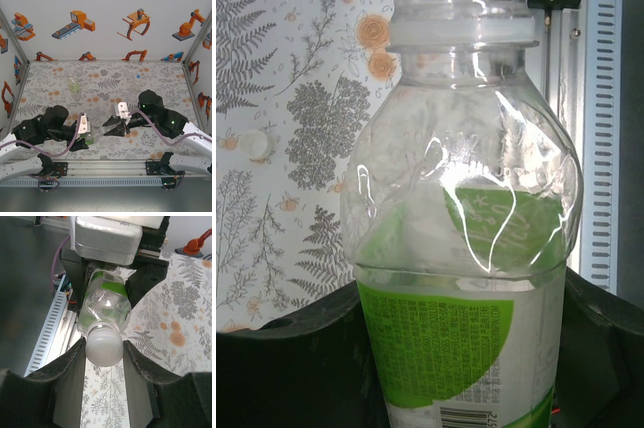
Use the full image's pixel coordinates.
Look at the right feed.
* **the loose pale cap seen at (x=250, y=144) width, estimated (inches):** 1.4
* **distant one of the loose pale cap seen at (x=250, y=144), the green-label bottle seen at (x=457, y=267):** loose pale cap
